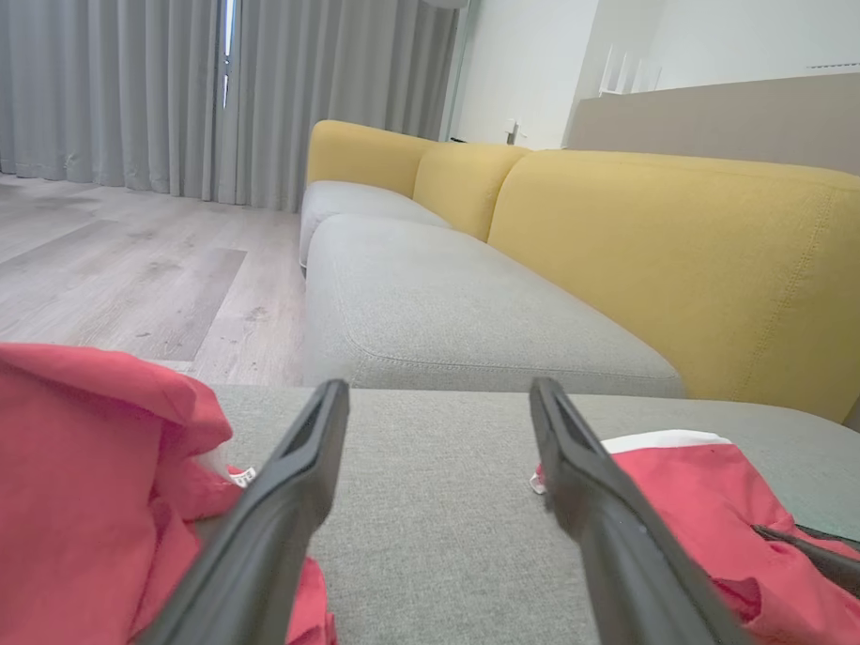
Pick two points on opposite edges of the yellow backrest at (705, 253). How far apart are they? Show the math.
Actual span: about 40.7 cm
Opposite edges: (685, 382), (721, 160)
Span in the image = sqrt((721 - 685)^2 + (382 - 160)^2) = 225 px
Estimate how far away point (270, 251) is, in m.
2.198
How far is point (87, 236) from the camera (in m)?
1.881
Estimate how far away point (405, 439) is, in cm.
32.3
